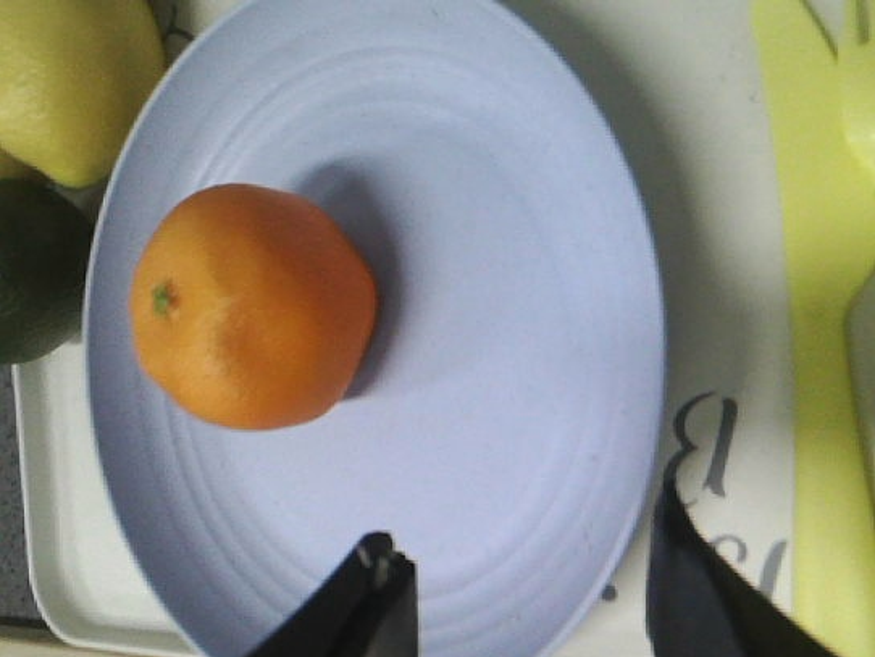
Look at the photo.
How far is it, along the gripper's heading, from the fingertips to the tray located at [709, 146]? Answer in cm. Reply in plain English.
Along where the gripper points, the separation between its tips and the tray located at [709, 146] is 12cm.
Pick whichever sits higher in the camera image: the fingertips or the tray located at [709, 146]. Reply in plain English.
In the camera image, the tray located at [709, 146] appears higher than the fingertips.
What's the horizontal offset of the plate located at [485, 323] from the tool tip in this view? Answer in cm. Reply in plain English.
The left-right offset of the plate located at [485, 323] with respect to the end effector is 1cm left.
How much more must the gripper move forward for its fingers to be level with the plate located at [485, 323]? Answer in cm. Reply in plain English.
Looking down the gripper's axis, the fingertips are behind the plate located at [485, 323] by 13cm.
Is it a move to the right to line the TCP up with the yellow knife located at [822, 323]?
yes
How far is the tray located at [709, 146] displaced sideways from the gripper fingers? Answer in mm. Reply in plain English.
Laterally, the tray located at [709, 146] lies away from the gripper tips by 48mm right.
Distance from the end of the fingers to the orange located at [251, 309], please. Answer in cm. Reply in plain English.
The distance separating the orange located at [251, 309] from the fingertips is 13cm.
